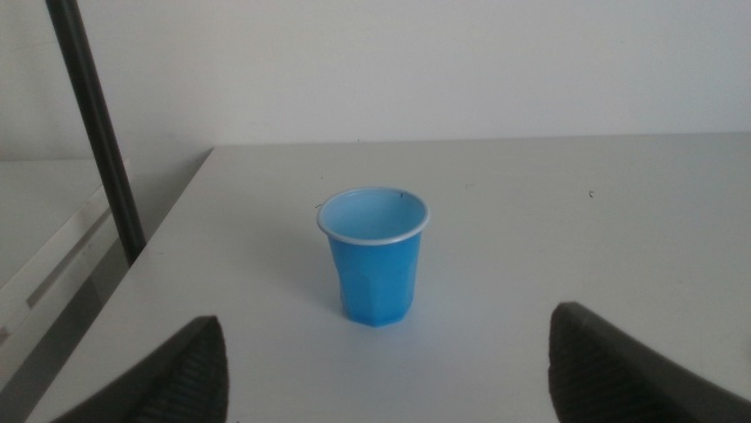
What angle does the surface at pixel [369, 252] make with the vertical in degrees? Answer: 10
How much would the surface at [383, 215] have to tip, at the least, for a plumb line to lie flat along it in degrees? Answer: 7
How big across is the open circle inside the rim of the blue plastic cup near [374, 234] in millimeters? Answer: 63
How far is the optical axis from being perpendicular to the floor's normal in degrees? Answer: 29
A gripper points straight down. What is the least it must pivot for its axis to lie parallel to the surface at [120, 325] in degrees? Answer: 90
